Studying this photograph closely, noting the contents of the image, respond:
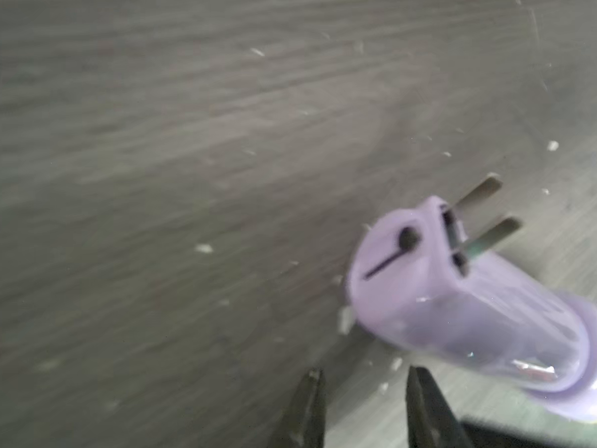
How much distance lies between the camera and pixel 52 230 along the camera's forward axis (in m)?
0.079

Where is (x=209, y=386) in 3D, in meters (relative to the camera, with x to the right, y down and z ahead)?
(-0.021, 0.038, 0.094)

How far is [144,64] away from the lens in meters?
0.081

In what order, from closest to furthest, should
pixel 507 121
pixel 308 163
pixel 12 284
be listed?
pixel 12 284 < pixel 308 163 < pixel 507 121

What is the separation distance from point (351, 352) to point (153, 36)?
0.098 m

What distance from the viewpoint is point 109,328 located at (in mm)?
84

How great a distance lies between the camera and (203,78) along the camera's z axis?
86 mm

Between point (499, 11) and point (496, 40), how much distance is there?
12mm

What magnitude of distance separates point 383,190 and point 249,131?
47 mm

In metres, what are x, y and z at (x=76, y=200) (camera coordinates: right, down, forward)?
(-0.045, -0.005, 0.079)

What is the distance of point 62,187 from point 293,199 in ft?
0.164

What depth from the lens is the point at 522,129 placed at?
0.138 meters

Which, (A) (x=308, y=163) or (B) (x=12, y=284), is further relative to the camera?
(A) (x=308, y=163)

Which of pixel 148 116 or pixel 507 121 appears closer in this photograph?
pixel 148 116

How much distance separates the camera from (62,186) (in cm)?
7.8

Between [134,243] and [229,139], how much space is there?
0.031 metres

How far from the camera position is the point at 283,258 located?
3.87 inches

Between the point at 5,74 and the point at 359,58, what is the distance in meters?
0.082

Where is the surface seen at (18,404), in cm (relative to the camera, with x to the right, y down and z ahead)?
(-5.3, 3.3, 8.0)

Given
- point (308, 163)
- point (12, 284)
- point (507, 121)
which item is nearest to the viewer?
point (12, 284)

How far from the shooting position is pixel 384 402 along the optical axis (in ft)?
0.388

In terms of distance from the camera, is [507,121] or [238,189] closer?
[238,189]

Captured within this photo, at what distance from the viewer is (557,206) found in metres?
0.155
